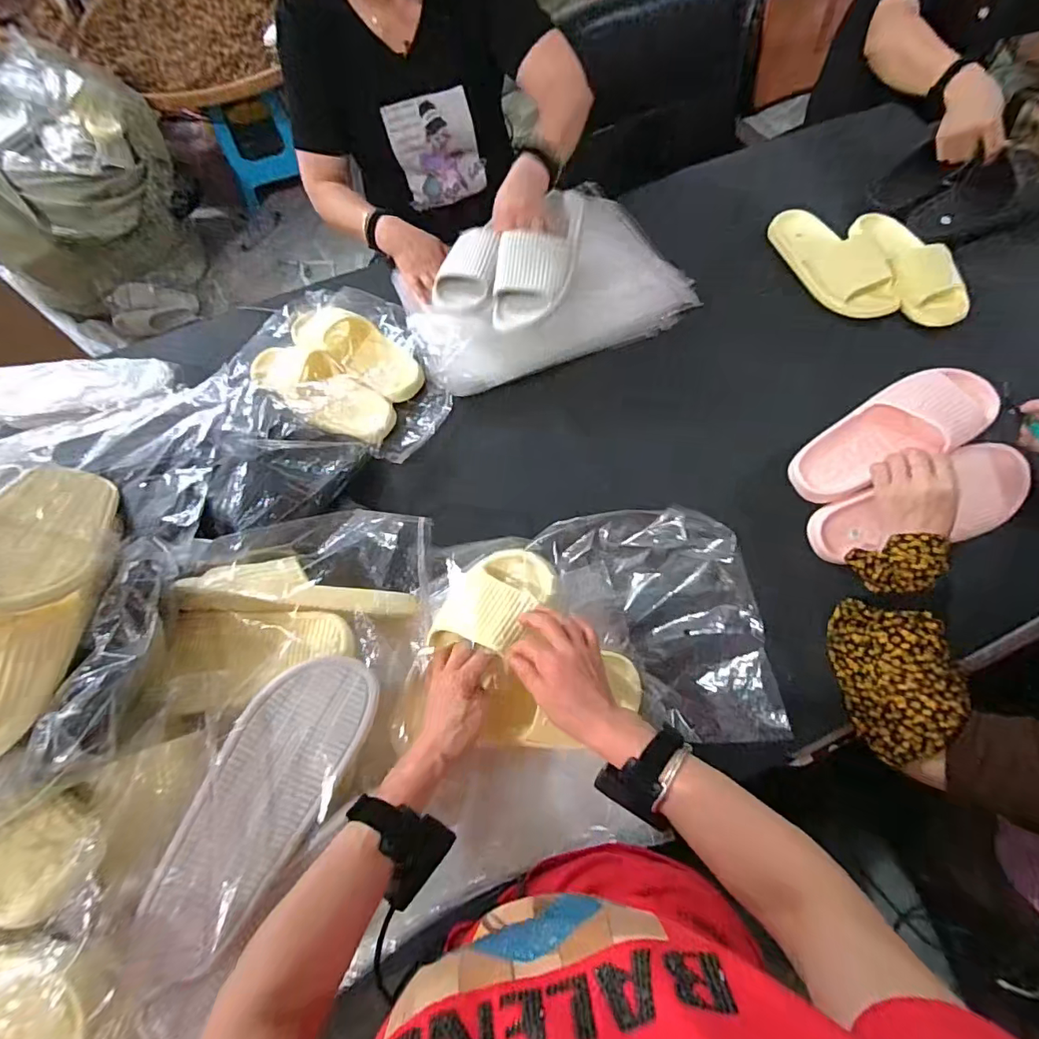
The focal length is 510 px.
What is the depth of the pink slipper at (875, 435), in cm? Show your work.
Opposite edges: (791, 484), (991, 383)
Actual size parallel to the image plane ≈ 28.9 cm
Apparent size = sqrt((991 - 791)^2 + (484 - 383)^2) = 224 px
Depth = focal length * actual size / apparent size = 510 * 28.9 / 224 = 65.8 cm
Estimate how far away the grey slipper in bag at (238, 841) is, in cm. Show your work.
Opposite edges: (342, 656), (166, 985)
Actual size parallel to the image plane ≈ 33.6 cm
Apparent size = sqrt((342 - 166)^2 + (985 - 656)^2) = 373 px
Depth = focal length * actual size / apparent size = 510 * 33.6 / 373 = 45.9 cm
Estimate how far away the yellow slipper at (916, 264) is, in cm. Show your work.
Opposite edges: (875, 213), (954, 325)
Actual size parallel to the image plane ≈ 23.2 cm
Apparent size = sqrt((954 - 875)^2 + (325 - 213)^2) = 137 px
Depth = focal length * actual size / apparent size = 510 * 23.2 / 137 = 86.4 cm
